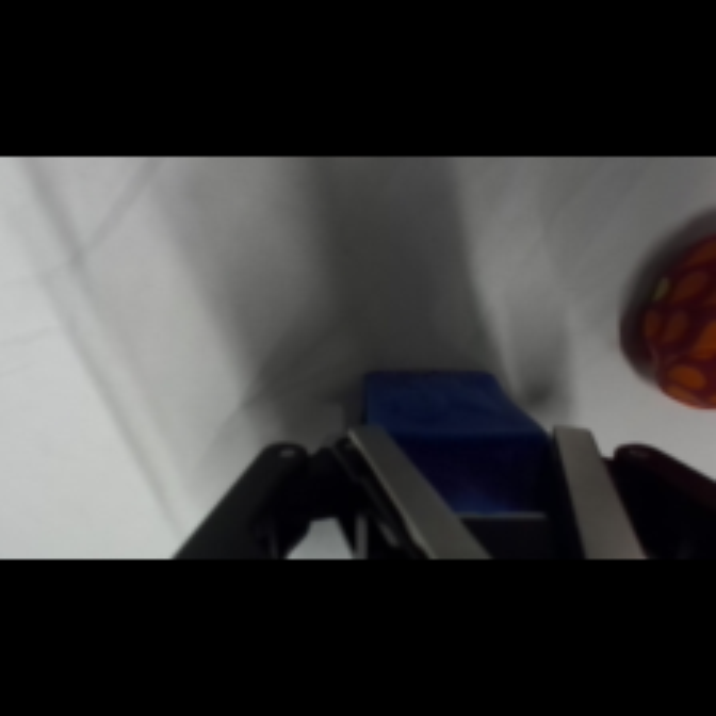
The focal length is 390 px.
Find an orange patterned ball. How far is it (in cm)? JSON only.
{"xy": [679, 324], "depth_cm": 13.5}
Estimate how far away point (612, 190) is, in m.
0.145
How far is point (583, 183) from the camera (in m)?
0.144
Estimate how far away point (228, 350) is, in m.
0.162
